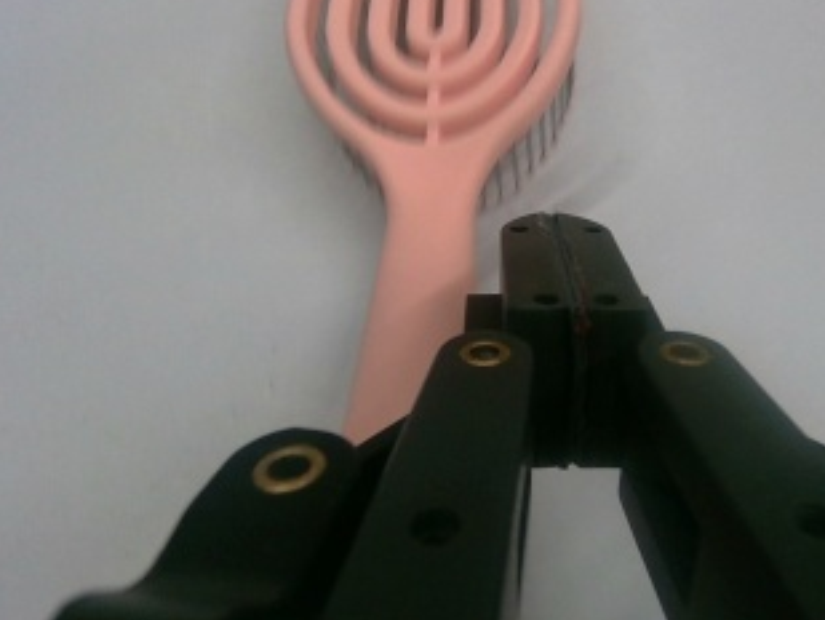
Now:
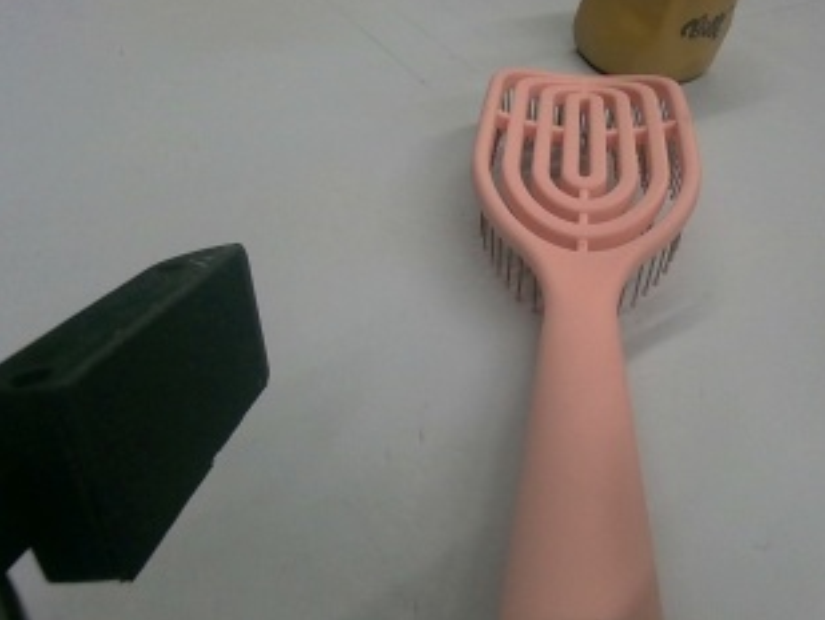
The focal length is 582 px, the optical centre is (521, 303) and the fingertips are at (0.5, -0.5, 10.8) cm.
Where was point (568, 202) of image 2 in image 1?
[411, 75]
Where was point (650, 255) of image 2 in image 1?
[519, 132]
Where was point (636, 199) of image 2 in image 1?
[501, 56]
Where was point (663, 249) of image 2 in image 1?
[540, 119]
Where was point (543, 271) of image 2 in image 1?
[384, 176]
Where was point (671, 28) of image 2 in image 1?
out of view
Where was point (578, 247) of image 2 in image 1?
[427, 135]
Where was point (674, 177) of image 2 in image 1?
[547, 19]
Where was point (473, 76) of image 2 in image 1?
out of view
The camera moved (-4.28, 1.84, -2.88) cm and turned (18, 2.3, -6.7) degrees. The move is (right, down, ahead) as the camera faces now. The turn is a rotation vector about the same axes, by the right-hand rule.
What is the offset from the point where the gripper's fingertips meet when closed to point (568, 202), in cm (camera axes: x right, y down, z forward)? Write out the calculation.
Match in image 1: (411, 75)
Lens distortion: small
Corrected for the turn = (411, 75) rotated by (-18, -2.3, 6.7) degrees = (411, 256)
Parallax in x = 411 - 568 = -157 px
Pixels from centre = 411 - 521 = -110 px
Depth = (focal length * move right - pixels from centre * move ahead) / parallax = (582 * (-4.28) - (-110) * (-2.88)) / (-157) = (-2490.96 - 316.8) / (-157) = -2807.76 / (-157) = 17.9 cm
Right of the camera = (x - centre x) * depth / focal length = (568 - 521) * 17.9 / 582 = 1.4 cm
Down from the camera = (y - centre y) * depth / focal length = (202 - 303) * 17.9 / 582 = -3.1 cm
From the fingertips = (right, down, depth) - fingertips = (1.4, -3.1, 17.9) - (0.5, -0.5, 10.8) = (0.9, -2.6, 7.1) cm
Between the fingers? no
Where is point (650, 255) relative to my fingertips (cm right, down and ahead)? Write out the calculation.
Match in image 1: (519, 132)
Lens distortion: small
Corrected for the turn = (519, 132) rotated by (-18, -2.3, 6.7) degrees = (505, 319)
Parallax in x = 505 - 650 = -145 px
Pixels from centre = 505 - 521 = -16 px
Depth = (focal length * move right - pixels from centre * move ahead) / parallax = (582 * (-4.28) - (-16) * (-2.88)) / (-145) = (-2490.96 - 46.08) / (-145) = -2537.04 / (-145) = 17.5 cm
Right of the camera = (x - centre x) * depth / focal length = (650 - 521) * 17.5 / 582 = 3.9 cm
Down from the camera = (y - centre y) * depth / focal length = (255 - 303) * 17.5 / 582 = -1.4 cm
From the fingertips = (right, down, depth) - fingertips = (3.9, -1.4, 17.5) - (0.5, -0.5, 10.8) = (3.4, -0.9, 6.7) cm
Between the fingers? no
